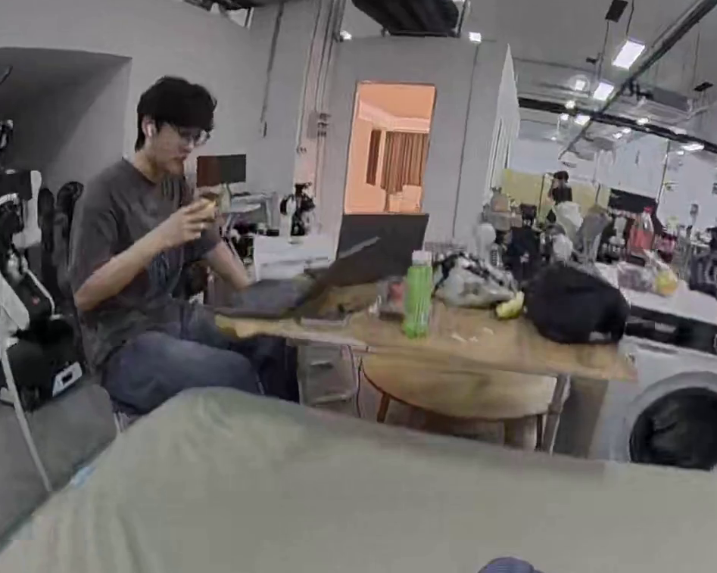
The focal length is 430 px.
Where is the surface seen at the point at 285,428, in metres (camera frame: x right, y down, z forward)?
(-0.160, 0.281, 0.866)

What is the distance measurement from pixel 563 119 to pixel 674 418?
7.26m

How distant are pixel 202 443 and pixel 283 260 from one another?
1357 millimetres

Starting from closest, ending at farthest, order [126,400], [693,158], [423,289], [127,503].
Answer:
[127,503], [423,289], [126,400], [693,158]

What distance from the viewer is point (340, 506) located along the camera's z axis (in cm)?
63.3

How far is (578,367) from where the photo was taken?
808 millimetres

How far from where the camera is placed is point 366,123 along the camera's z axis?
6167 mm

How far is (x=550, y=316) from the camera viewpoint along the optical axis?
3.129 ft

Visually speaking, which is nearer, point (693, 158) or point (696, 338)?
point (696, 338)

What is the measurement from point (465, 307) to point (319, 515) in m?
0.69

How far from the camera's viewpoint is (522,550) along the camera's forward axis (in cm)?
51.4

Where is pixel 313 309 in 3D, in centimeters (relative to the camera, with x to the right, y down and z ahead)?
(-10.7, 5.3, 104.6)

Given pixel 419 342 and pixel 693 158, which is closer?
pixel 419 342

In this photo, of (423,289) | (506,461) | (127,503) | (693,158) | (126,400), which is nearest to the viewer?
(127,503)

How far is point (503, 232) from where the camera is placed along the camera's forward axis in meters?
2.27

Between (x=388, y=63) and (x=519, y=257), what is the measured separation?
450.9cm

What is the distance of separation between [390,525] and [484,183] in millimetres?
5578

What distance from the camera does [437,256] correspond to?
122.2 cm

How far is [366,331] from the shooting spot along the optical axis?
3.140 feet

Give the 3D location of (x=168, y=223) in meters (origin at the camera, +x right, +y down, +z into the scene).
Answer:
(-0.505, -0.182, 1.106)

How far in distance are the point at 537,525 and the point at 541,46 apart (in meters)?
8.02

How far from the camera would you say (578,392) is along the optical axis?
3.567ft

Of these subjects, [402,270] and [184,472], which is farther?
[402,270]
